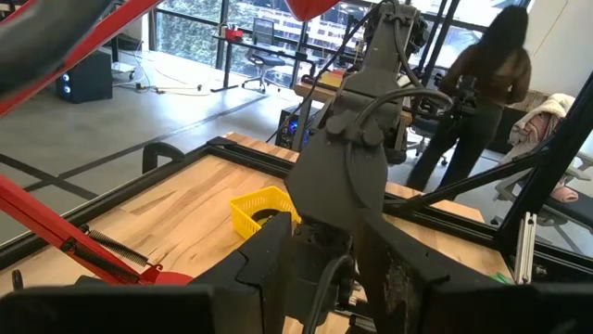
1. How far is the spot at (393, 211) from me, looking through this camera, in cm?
Its depth is about 69.5 cm.
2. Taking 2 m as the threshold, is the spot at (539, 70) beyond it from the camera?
yes
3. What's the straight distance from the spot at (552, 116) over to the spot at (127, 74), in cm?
approx 459.1 cm
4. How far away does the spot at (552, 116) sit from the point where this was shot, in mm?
Estimated at 1776 mm.
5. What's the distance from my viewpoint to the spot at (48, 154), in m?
About 2.180 m from the camera.
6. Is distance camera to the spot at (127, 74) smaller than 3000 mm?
no
